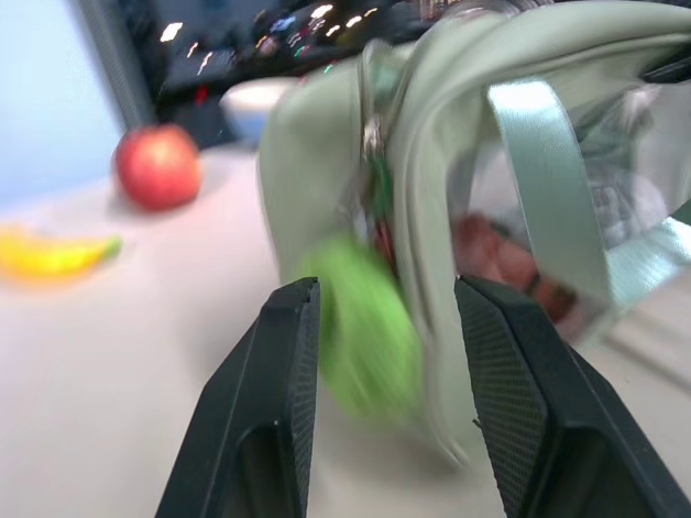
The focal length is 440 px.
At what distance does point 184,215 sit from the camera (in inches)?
17.64

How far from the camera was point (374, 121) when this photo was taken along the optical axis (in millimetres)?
134

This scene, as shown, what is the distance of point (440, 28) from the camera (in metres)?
0.138

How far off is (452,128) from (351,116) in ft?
0.105

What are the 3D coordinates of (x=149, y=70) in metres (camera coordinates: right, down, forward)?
(-0.386, -0.371, 0.848)

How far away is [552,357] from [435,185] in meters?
0.067

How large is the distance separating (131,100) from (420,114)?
31.57 inches

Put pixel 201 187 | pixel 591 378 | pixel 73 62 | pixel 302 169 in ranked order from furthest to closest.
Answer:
pixel 73 62, pixel 201 187, pixel 302 169, pixel 591 378

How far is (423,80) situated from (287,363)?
9.9 cm

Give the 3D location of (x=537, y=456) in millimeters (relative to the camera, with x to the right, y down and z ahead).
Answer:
(28, 29, 63)

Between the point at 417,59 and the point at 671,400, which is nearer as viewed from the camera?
the point at 417,59

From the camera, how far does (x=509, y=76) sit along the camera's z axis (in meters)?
0.125

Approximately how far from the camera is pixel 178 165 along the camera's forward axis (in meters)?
0.445

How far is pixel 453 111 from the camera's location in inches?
4.90

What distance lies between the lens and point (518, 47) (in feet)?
0.416

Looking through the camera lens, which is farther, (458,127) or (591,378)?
(458,127)

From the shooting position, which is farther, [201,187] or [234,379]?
[201,187]

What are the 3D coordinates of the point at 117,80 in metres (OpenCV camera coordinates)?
(-0.395, -0.309, 0.746)

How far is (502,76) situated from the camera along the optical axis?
0.411ft

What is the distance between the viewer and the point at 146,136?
0.442 meters

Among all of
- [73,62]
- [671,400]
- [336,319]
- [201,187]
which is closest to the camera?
[336,319]

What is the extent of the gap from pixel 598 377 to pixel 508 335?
0.014 meters

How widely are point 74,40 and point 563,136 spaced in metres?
0.823
